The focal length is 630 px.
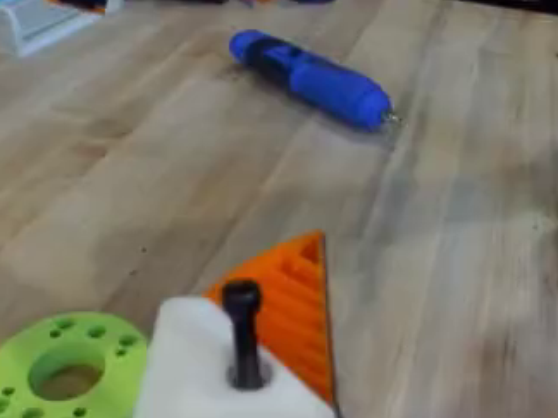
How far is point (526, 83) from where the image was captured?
673mm

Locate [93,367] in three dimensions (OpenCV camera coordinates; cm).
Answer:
(-10.2, 8.8, 35.6)

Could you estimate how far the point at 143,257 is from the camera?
0.43 m

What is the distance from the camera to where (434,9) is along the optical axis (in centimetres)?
85.1

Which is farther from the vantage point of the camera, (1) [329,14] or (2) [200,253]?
(1) [329,14]

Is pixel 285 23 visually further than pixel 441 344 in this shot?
Yes

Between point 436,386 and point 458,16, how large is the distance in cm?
61.7

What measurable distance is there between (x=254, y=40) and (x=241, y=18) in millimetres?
161

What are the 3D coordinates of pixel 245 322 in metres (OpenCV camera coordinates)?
(-0.008, 0.028, 0.157)

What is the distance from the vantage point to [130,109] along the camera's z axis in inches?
23.59

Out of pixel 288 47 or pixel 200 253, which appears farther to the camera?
pixel 288 47

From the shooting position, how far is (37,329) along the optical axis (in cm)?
35.4

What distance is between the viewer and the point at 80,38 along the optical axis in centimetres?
72.5

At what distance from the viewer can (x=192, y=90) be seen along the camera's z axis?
0.63 m

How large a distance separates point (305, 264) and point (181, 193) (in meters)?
0.31

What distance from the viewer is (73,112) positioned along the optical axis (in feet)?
1.94

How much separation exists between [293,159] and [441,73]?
25.1cm

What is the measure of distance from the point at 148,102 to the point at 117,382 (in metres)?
0.34

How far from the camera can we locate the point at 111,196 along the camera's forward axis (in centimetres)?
48.6

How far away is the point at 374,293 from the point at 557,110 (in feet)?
1.13

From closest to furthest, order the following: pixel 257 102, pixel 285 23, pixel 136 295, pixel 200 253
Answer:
pixel 136 295 → pixel 200 253 → pixel 257 102 → pixel 285 23

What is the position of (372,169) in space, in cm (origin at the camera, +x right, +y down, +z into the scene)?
(8.0, -3.4, 52.7)

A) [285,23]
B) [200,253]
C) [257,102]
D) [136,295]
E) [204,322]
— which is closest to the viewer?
[204,322]
